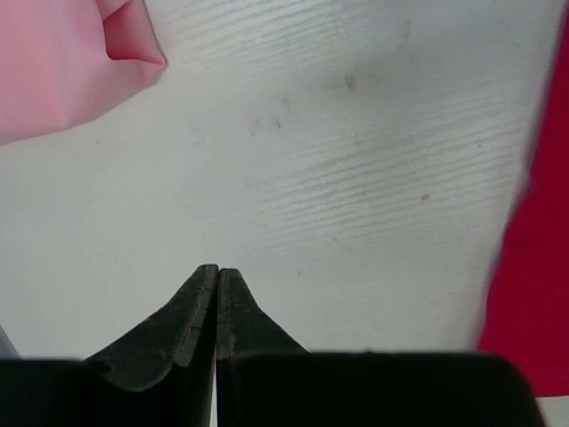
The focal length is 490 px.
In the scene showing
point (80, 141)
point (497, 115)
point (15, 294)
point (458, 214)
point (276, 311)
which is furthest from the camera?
point (15, 294)

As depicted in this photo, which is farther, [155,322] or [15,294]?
[15,294]

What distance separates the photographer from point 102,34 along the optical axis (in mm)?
192

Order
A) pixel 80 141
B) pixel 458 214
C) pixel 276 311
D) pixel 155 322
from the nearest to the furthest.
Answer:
pixel 155 322, pixel 458 214, pixel 80 141, pixel 276 311

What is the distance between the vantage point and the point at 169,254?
0.273 meters

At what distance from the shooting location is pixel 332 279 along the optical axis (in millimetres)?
259

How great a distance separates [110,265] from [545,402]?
25.1cm

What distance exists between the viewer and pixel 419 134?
220mm

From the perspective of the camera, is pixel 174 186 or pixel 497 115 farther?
pixel 174 186

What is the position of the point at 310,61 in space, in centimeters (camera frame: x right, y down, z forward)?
(1.1, -6.6, 21.5)

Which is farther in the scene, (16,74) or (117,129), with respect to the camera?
(117,129)

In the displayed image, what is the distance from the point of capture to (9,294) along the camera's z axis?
0.314 m

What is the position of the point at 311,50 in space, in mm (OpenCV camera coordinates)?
(11, -70, 213)

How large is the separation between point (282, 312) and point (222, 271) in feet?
0.469

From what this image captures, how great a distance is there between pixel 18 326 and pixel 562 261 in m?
0.331

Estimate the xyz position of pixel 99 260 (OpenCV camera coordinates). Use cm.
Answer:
(-11.2, 2.8, 28.6)

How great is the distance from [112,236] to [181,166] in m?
0.066

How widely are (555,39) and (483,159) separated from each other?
0.170 ft

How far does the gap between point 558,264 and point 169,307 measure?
0.620 ft

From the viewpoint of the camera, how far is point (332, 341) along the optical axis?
27.6 centimetres

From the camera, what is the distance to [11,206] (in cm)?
28.1

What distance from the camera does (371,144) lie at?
22.5cm

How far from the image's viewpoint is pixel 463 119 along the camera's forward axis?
21.3 centimetres
